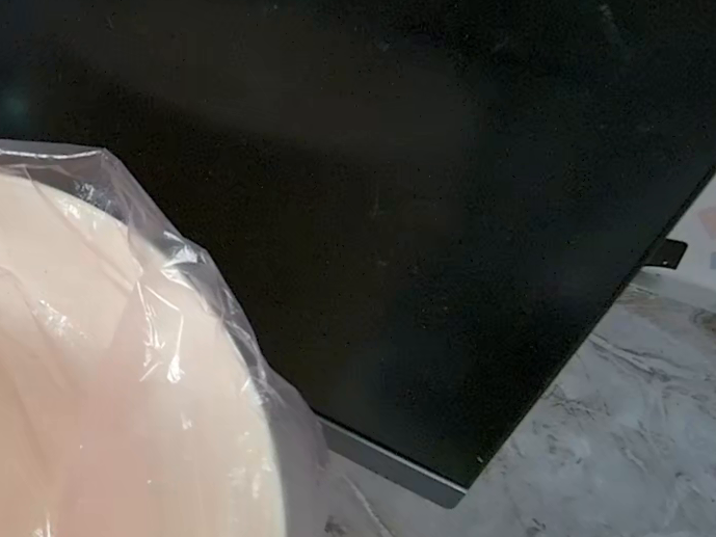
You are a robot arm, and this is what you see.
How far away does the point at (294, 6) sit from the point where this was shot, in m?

Approximately 0.242 m.

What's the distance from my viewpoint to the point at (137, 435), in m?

Approximately 0.229 m.

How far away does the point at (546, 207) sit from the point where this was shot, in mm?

Approximately 257 mm.

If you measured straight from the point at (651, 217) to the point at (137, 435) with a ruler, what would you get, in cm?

Approximately 16.7 cm.

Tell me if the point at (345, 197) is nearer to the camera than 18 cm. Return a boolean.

False

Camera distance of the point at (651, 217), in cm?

Approximately 25.2 cm.

